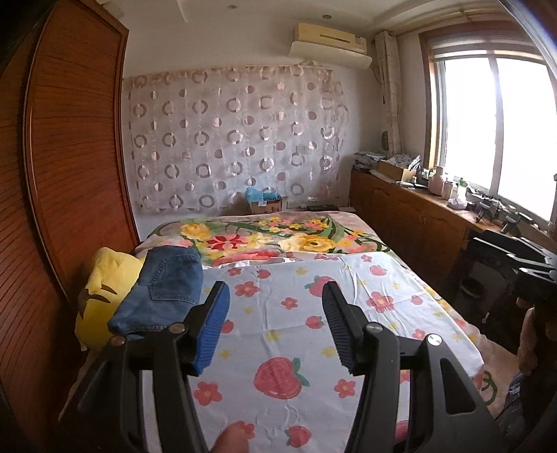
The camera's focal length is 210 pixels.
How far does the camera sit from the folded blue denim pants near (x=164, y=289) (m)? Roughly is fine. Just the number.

0.4

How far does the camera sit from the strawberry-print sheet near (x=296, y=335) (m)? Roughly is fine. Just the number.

0.3

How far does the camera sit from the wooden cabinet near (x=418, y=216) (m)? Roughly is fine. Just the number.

1.4

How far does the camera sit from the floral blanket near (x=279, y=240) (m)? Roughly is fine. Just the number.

1.2

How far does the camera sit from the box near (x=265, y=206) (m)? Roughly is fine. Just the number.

2.0

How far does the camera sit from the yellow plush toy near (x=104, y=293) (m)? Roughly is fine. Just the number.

0.5

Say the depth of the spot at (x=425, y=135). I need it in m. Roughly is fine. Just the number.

1.5

